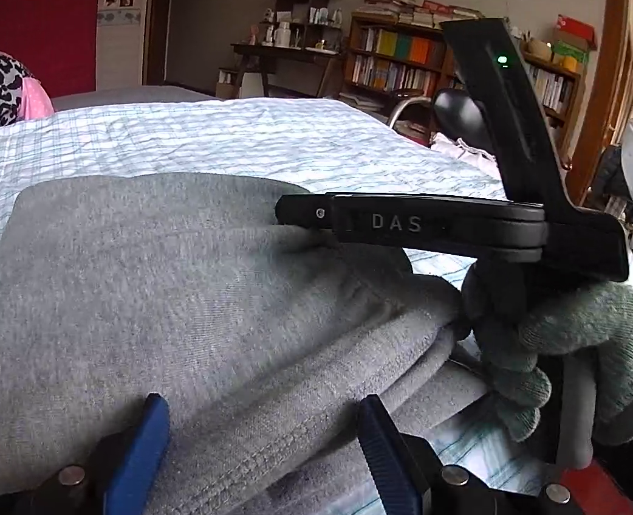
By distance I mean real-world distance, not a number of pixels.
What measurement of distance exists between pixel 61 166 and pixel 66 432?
474 millimetres

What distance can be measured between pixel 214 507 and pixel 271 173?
0.432m

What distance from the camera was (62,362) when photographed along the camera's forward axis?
11.2cm

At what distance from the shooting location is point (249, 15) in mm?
3350

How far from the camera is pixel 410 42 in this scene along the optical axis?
220.8 cm

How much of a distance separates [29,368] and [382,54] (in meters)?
2.785

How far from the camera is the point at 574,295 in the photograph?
0.127 m

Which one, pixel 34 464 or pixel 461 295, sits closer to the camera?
pixel 34 464

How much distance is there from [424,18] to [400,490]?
2.585 metres

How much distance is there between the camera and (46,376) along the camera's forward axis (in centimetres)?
10.6

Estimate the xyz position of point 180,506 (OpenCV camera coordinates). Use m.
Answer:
(-0.036, 0.068, 0.081)

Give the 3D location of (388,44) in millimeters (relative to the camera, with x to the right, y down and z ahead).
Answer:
(555, -1525, 2330)

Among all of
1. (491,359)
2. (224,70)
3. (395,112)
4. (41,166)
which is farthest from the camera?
(224,70)

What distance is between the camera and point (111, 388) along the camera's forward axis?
0.364 feet

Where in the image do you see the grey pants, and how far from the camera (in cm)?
(171, 317), 14.3 cm

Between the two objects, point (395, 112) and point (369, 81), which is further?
point (369, 81)

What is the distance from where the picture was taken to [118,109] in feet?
2.018

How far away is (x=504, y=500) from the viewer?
0.067 metres
